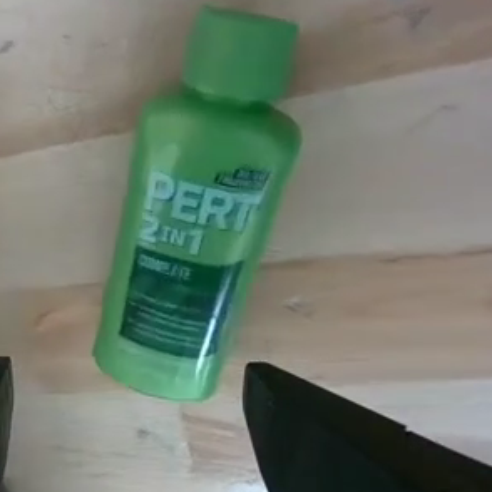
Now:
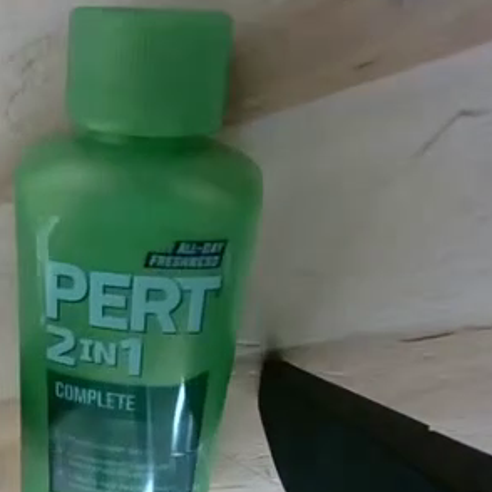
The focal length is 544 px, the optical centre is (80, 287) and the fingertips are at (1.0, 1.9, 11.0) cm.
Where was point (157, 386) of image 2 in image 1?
[207, 265]
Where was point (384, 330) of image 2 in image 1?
[367, 252]
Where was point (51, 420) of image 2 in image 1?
[131, 281]
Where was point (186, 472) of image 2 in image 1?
[216, 331]
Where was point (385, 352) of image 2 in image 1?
[367, 267]
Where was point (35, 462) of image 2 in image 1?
[113, 314]
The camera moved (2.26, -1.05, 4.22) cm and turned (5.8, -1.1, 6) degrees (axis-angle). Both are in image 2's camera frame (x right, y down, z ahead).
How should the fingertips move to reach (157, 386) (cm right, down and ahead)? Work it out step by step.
Same point in image 1: (207, 265)
Lens distortion: small
Corrected for the turn = (207, 265) rotated by (-5.8, 1.1, -6) degrees = (218, 306)
Shift in y = 306 - 386 = -80 px
Pixels from centre = 306 - 287 = 19 px
Depth = (focal length * move down - pixels from centre * move ahead) / shift = (544 * (-1.05) - 19 * 4.22) / (-80) = (-571.2 - 80.18) / (-80) = -651.38 / (-80) = 8.1 cm
Right of the camera = (x - centre x) * depth / focal length = (157 - 80) * 8.1 / 544 = 1.1 cm
Down from the camera = (y - centre y) * depth / focal length = (386 - 287) * 8.1 / 544 = 1.5 cm
From the fingertips = (right, down, depth) - fingertips = (1.1, 1.5, 8.1) - (1.0, 1.9, 11.0) = (0.1, -0.4, -2.9) cm
Between the fingers? maybe
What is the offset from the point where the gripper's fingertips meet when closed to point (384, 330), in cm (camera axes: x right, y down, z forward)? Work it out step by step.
Same point in image 1: (367, 252)
Lens distortion: small
Corrected for the turn = (367, 252) rotated by (-5.8, 1.1, -6) degrees = (377, 276)
Shift in y = 276 - 330 = -54 px
Pixels from centre = 276 - 287 = -11 px
Depth = (focal length * move down - pixels from centre * move ahead) / shift = (544 * (-1.05) - (-11) * 4.22) / (-54) = (-571.2 - (-46.42)) / (-54) = -524.78 / (-54) = 9.7 cm
Right of the camera = (x - centre x) * depth / focal length = (384 - 80) * 9.7 / 544 = 5.4 cm
Down from the camera = (y - centre y) * depth / focal length = (330 - 287) * 9.7 / 544 = 0.8 cm
From the fingertips = (right, down, depth) - fingertips = (5.4, 0.8, 9.7) - (1.0, 1.9, 11.0) = (4.4, -1.1, -1.3) cm
Between the fingers? maybe
